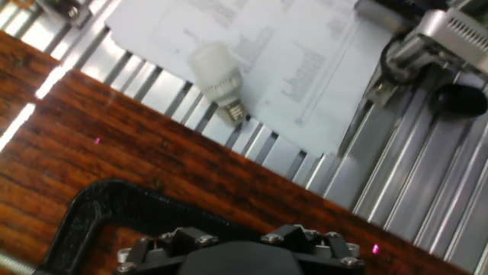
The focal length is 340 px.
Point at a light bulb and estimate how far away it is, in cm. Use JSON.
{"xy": [212, 63], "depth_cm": 37.9}
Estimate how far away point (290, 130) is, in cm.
40.8
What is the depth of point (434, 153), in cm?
42.0
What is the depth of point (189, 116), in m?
0.404
